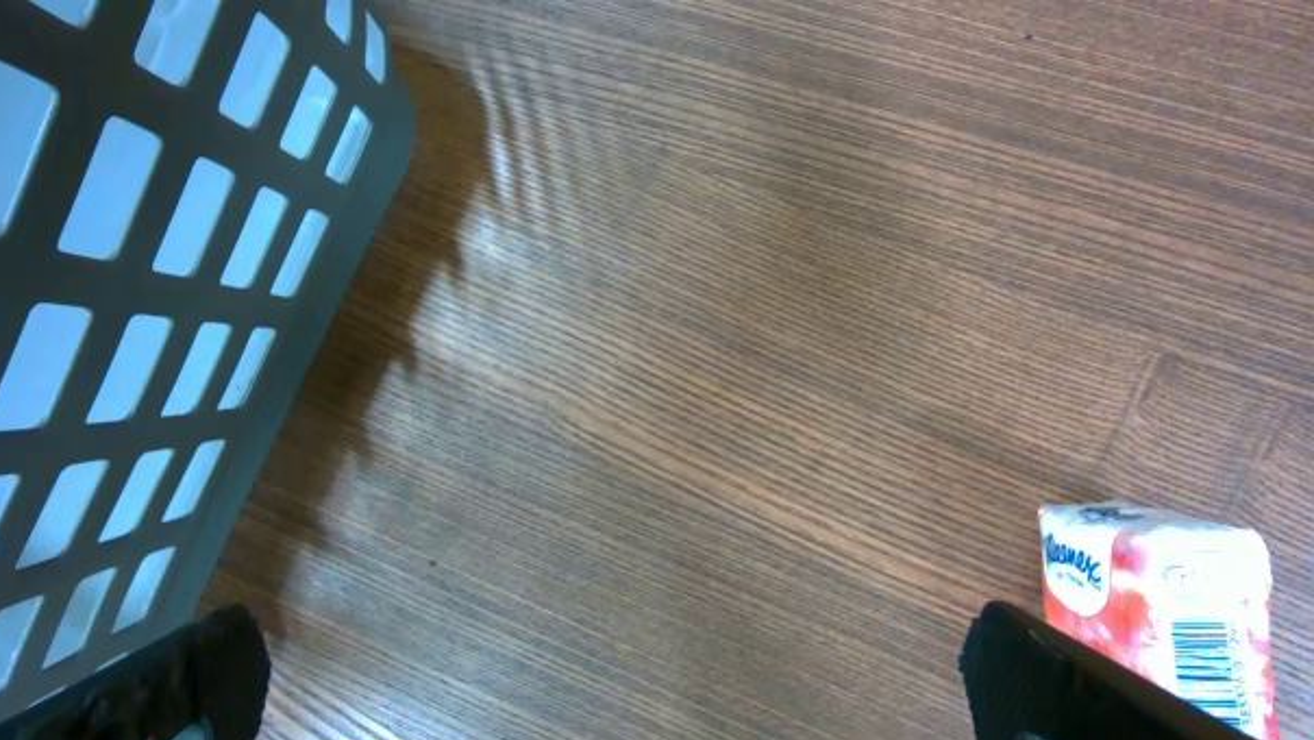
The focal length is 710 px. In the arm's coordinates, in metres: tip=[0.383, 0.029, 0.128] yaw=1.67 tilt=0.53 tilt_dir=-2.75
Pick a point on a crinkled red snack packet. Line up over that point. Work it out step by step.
Crinkled red snack packet: at (1156, 575)
Going straight down, the gripper lands at: (687, 519)
Gap right in the picture ≈ 0.113 m
Gap up in the picture ≈ -0.003 m
Picture right, in the arm's axes = (cos(yaw), sin(yaw)) = (cos(1.67), sin(1.67)) = (-0.099, 0.995)
Picture up, in the arm's axes = (-sin(yaw), cos(yaw)) = (-0.995, -0.099)
Move = gap right × picture right + gap up × picture up = 0.113 × (-0.099, 0.995) + (-0.003) × (-0.995, -0.099) = (-0.008, 0.113) m
Goal = tip + move = (0.383, 0.029) + (-0.008, 0.113) = (0.375, 0.142) m
Length of the move = √((-0.008)² + 0.113²) = 0.113 m
Already lined up (within 0.02 m)? 0.113 ≥ 0.02, so no
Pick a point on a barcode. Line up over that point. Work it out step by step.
Barcode: at (1210, 675)
Going straight down, the gripper lands at: (687, 519)
Gap right in the picture ≈ 0.123 m
Gap up in the picture ≈ -0.025 m
Picture right, in the arm's axes = (cos(yaw), sin(yaw)) = (cos(1.67), sin(1.67)) = (-0.099, 0.995)
Picture up, in the arm's axes = (-sin(yaw), cos(yaw)) = (-0.995, -0.099)
Move = gap right × picture right + gap up × picture up = 0.123 × (-0.099, 0.995) + (-0.025) × (-0.995, -0.099) = (0.013, 0.125) m
Goal = tip + move = (0.383, 0.029) + (0.013, 0.125) = (0.396, 0.154) m
Length of the move = √(0.013² + 0.125²) = 0.126 m
Already lined up (within 0.02 m)? 0.126 ≥ 0.02, so no
